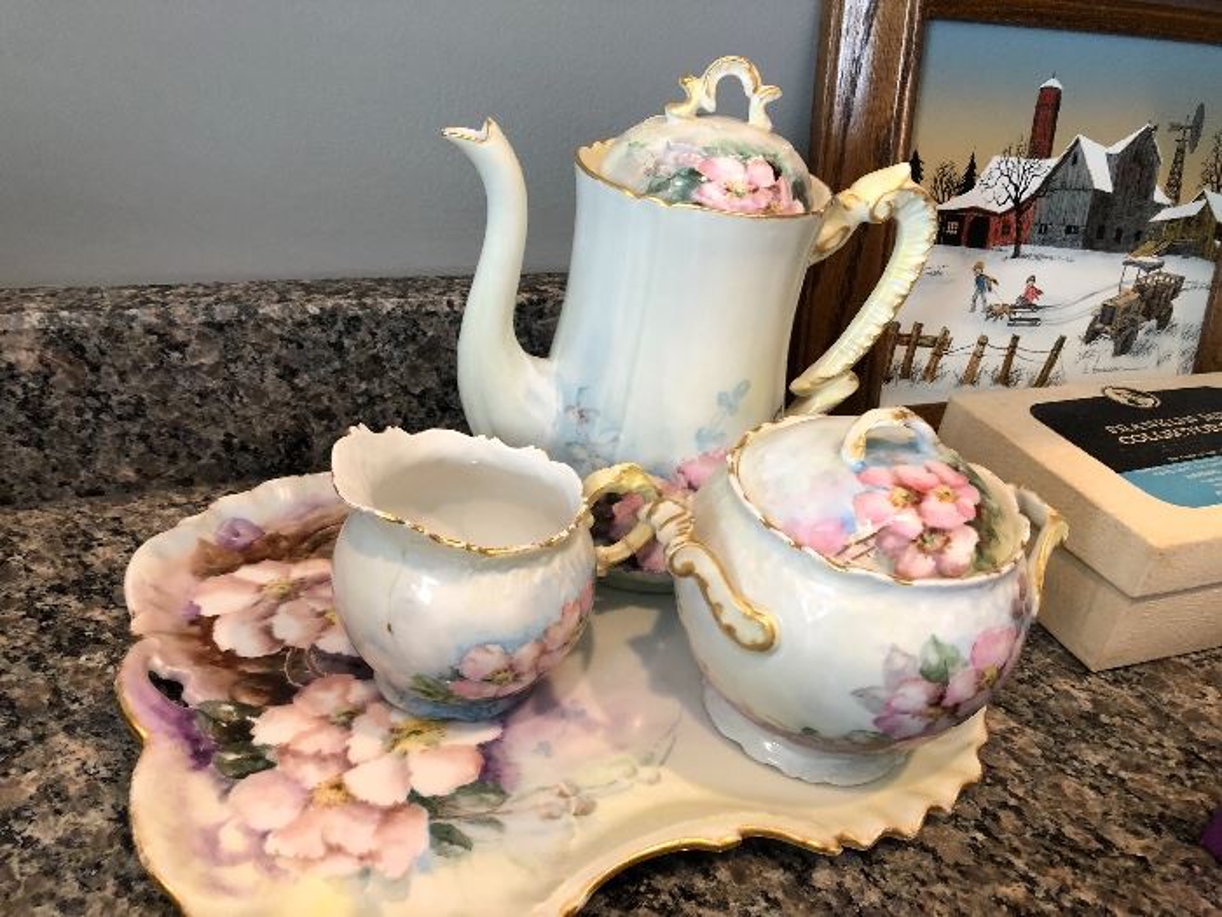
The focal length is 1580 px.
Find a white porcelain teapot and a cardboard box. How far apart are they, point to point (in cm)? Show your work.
White porcelain teapot: at (672, 285), depth ≈ 65.0 cm
Cardboard box: at (1114, 510), depth ≈ 69.1 cm
Gap in the image plane ≈ 21.6 cm
Depth gap = 69.1 − 65.0 = 4.1 cm
Distance = √(gap in the image plane² + depth gap²) = √(21.6² + 4.1²) = 22.0 cm
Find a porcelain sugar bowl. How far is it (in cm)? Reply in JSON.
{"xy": [854, 591], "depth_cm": 57.1}
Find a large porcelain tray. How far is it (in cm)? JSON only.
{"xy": [529, 783], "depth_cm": 61.1}
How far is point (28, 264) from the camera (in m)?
0.727
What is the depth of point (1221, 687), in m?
0.712
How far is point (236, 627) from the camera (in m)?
0.667
